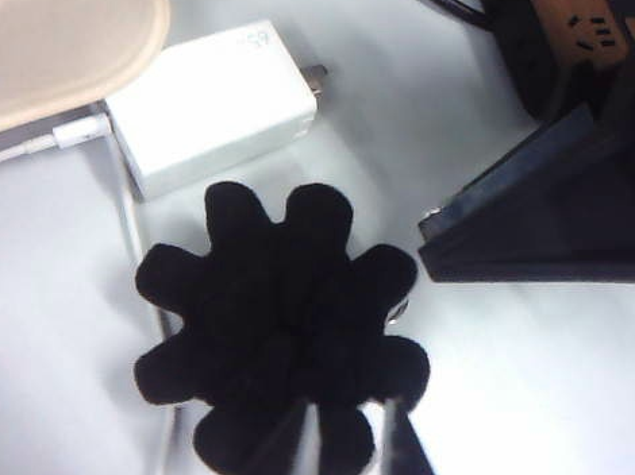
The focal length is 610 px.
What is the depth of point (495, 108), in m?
0.30
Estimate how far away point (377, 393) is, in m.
0.17
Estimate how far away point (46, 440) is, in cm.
19.0
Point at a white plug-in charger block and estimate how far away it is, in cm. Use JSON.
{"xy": [223, 99], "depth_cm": 21.9}
